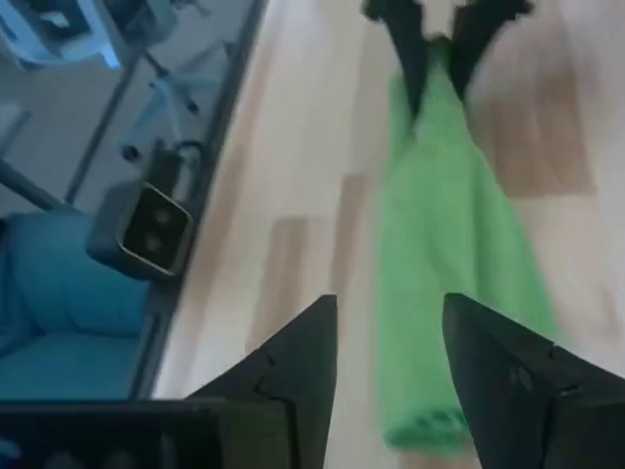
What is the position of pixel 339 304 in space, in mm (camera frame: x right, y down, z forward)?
(14, 37, 221)

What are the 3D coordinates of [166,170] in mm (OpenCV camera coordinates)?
(-91, -41, 274)

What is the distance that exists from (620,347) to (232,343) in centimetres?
18.6

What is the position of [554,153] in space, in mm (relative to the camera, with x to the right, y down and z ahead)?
(132, -45, 219)

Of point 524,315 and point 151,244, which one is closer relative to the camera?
point 524,315

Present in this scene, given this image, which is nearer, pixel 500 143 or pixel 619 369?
pixel 619 369

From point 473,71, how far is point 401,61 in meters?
0.04

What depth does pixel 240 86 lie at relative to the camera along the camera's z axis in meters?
0.35

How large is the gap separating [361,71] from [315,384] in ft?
0.91

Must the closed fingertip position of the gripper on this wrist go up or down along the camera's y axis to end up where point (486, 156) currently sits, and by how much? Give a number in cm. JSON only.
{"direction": "up", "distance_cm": 6.3}

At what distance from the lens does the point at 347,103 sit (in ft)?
0.96

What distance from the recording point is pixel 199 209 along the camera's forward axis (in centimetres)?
29.1

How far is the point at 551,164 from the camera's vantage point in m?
0.21

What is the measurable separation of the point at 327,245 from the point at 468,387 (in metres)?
0.16

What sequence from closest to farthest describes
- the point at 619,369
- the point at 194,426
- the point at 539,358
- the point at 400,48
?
the point at 194,426
the point at 539,358
the point at 619,369
the point at 400,48

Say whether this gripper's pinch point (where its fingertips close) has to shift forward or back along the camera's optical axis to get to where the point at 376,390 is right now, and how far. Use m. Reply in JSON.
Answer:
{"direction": "forward", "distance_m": 0.085}

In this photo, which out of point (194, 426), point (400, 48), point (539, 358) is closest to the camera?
point (194, 426)

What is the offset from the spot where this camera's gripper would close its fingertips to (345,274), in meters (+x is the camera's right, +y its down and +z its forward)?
(-0.002, 0.003, 0.121)

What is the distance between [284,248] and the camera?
0.25 m

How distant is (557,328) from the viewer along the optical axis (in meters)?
0.17

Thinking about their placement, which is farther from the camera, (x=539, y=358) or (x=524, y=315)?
(x=524, y=315)

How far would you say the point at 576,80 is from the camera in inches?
9.28

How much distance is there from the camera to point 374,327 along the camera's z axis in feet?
0.68

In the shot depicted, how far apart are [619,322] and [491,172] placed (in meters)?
0.10

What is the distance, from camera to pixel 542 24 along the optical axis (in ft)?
0.87

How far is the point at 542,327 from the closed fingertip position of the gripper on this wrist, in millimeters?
104

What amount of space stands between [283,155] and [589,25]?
21.5 centimetres
